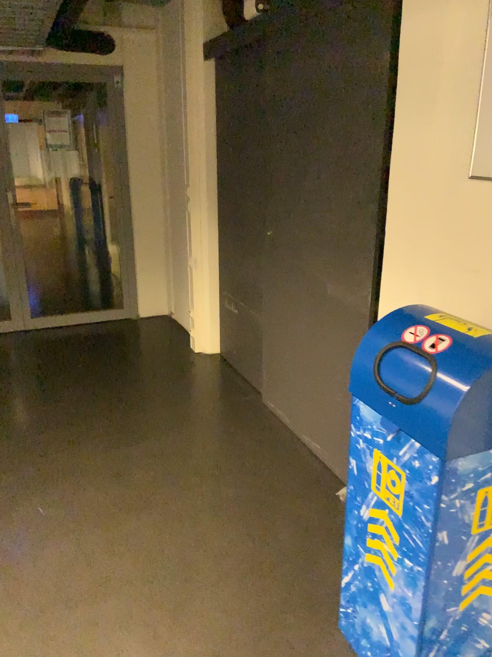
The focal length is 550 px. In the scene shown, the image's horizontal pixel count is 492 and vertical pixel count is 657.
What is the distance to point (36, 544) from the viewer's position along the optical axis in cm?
216

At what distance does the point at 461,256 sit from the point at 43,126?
3730 millimetres

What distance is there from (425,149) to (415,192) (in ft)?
0.45

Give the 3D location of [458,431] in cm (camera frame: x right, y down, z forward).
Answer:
(46, 24, 118)

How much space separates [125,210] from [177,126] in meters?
0.94

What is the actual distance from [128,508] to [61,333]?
8.47 ft

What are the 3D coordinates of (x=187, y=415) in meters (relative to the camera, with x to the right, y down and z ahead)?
(-0.34, 0.55, 3.19)

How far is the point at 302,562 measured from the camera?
2070 millimetres

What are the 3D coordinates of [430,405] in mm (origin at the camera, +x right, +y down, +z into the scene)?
(421, 191, 1238)

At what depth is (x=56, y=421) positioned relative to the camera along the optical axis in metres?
3.14

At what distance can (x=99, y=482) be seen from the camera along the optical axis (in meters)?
2.56

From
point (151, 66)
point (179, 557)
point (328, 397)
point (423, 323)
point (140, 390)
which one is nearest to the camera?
point (423, 323)

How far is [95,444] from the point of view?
289 cm

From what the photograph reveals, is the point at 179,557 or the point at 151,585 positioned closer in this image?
the point at 151,585

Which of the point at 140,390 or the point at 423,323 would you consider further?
the point at 140,390

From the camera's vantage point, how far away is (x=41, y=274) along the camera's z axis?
15.3 ft

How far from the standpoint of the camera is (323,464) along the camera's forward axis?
8.62ft

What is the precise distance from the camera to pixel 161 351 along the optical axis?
4211 mm

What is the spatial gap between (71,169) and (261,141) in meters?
2.19

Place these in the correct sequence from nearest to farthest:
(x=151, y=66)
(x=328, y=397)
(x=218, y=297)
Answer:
(x=328, y=397) < (x=218, y=297) < (x=151, y=66)

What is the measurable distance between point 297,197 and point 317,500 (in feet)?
4.64

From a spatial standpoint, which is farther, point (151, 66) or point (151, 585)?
point (151, 66)

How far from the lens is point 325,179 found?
2373 mm
